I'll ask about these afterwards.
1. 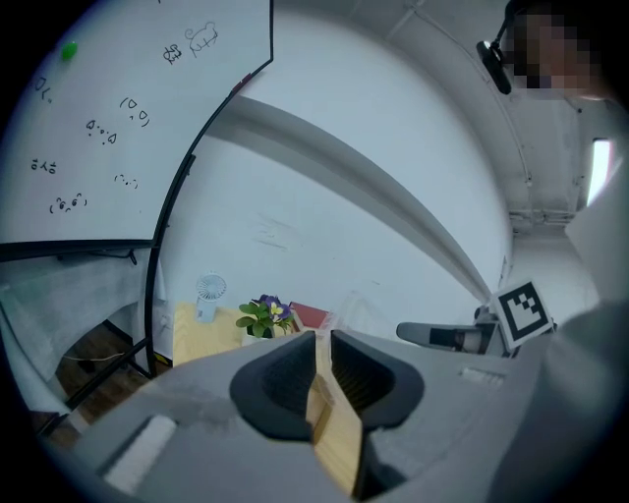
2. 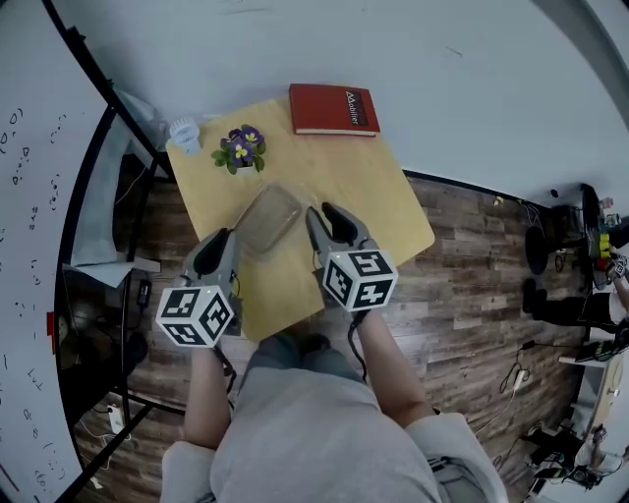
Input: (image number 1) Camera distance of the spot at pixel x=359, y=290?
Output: Approximately 80.0 cm.
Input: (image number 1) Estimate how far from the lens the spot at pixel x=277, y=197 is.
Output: Approximately 62.8 cm.
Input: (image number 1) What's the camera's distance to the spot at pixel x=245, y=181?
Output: Approximately 58.1 cm.
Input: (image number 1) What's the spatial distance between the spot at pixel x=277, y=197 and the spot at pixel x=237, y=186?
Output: Approximately 18.6 cm.
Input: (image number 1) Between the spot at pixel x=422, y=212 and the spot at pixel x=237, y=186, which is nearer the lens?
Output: The spot at pixel x=237, y=186.
